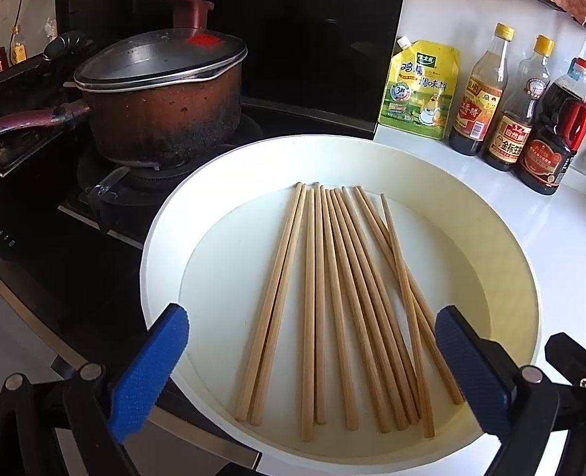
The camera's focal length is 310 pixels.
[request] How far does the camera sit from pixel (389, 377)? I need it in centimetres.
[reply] 18.9 cm
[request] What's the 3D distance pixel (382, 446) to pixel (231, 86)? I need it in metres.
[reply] 0.327 m
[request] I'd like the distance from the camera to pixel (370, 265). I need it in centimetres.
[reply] 25.9 cm
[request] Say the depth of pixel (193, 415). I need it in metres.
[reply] 0.185 m
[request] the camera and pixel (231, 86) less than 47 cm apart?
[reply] Yes
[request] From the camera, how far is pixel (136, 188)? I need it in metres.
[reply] 0.302 m
